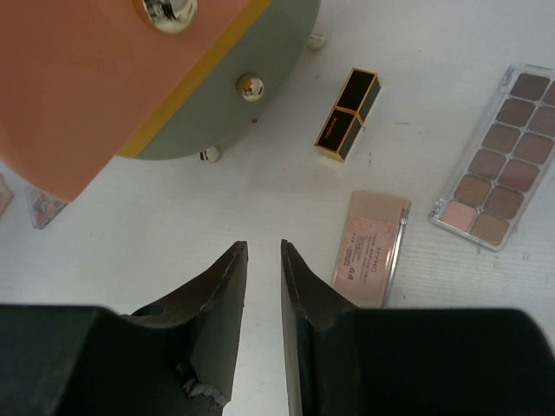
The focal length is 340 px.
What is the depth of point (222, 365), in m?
0.109
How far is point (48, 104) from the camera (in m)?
0.131
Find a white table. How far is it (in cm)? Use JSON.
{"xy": [130, 260], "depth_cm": 38.2}
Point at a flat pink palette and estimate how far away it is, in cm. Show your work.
Pixel: (371, 250)
Opposite edges: (340, 242), (397, 255)
Apparent size = √((397 − 340)² + (255 − 242)²) = 58 px
Real size ≈ 4.4 cm
Distance from the camera = focal length × real size / apparent size = 340 × 4.4 / 58 = 25.8 cm
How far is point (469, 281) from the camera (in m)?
0.235
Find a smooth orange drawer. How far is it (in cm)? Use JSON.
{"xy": [87, 78], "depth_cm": 13.1}
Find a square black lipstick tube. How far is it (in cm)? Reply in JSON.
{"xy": [347, 114], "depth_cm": 27.9}
